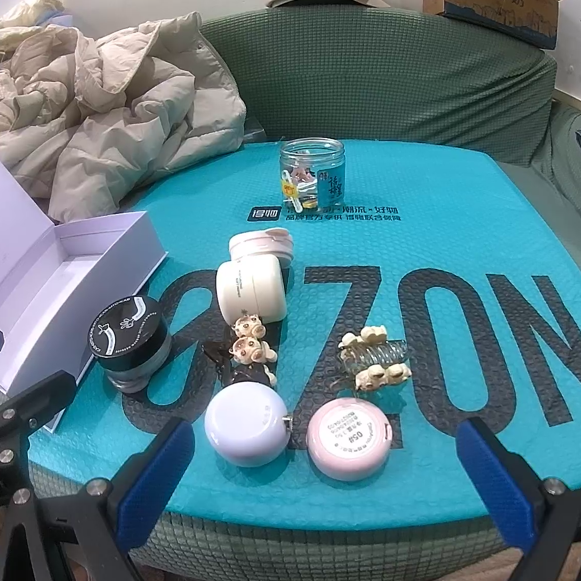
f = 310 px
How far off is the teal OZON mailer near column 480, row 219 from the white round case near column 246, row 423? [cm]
The segment joining the white round case near column 246, row 423 and the teal OZON mailer near column 480, row 219 has a length of 36.2 centimetres.
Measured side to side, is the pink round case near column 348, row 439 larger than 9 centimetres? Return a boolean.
False
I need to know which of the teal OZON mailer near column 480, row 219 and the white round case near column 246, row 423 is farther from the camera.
Between the teal OZON mailer near column 480, row 219 and the white round case near column 246, row 423, the object deeper in the scene is the teal OZON mailer.
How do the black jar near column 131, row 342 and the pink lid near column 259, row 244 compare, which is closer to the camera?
Measured from the camera, the closer of the black jar near column 131, row 342 and the pink lid near column 259, row 244 is the black jar.
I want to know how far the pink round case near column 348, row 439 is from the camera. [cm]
The pink round case near column 348, row 439 sits 16.6 centimetres from the camera.
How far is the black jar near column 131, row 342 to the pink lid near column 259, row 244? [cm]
The direct distance between the black jar near column 131, row 342 and the pink lid near column 259, row 244 works out to 12.4 centimetres.
